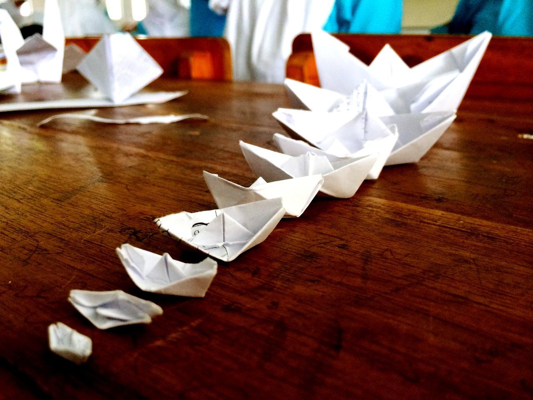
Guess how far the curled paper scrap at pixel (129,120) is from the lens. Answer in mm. 799 mm
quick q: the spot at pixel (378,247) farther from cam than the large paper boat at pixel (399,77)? nope
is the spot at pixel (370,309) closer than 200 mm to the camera nope
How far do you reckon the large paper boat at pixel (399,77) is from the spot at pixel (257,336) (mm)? 468 mm
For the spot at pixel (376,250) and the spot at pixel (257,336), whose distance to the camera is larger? the spot at pixel (376,250)
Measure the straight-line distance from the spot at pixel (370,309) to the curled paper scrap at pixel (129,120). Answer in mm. 494 mm
